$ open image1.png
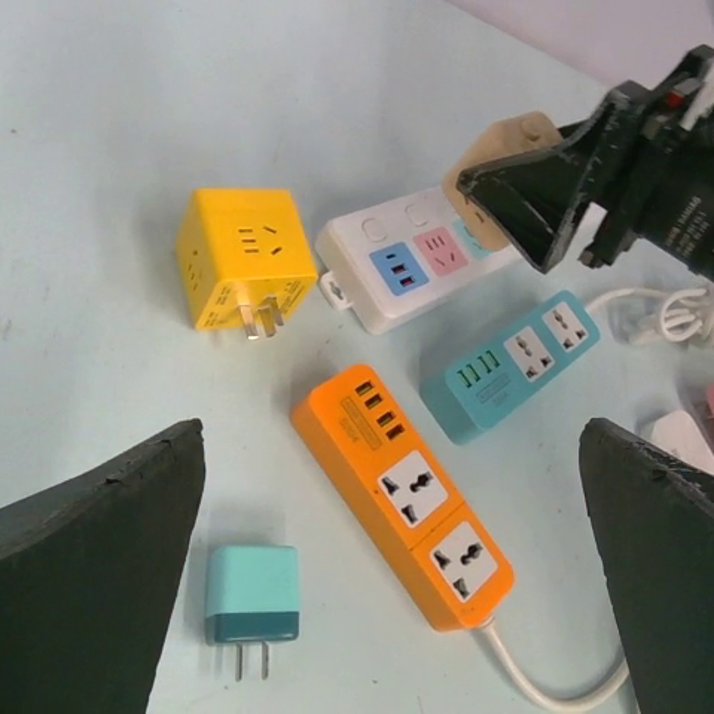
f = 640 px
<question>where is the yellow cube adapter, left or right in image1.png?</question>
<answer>left</answer>
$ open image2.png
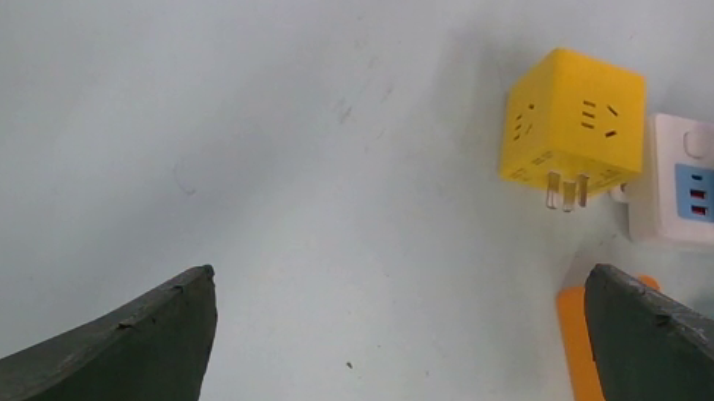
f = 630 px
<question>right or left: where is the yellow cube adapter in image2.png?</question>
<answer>right</answer>
